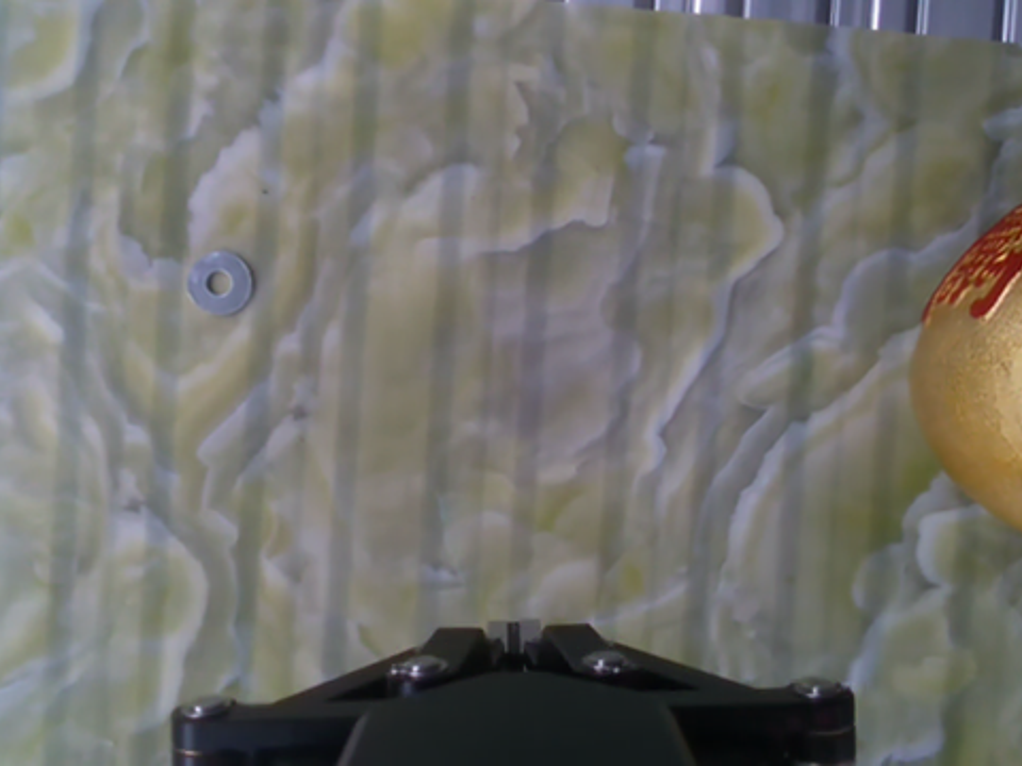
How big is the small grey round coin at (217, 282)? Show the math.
Real span ≈ 2.8 cm
Endpoints: (188, 282), (252, 282)
Span in the image = 252 - 188 = 64 px
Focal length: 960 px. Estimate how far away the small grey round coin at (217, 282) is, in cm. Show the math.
Depth = focal length × real span / span in the image = 960 × 2.8 / 64 = 42.0 cm
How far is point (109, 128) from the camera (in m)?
0.41
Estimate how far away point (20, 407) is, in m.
0.42
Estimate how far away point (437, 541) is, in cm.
42.6
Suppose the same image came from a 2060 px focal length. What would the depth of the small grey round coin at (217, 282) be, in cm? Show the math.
Depth = focal length × real span / span in the image = 2060 × 2.8 / 64 = 90.1 cm
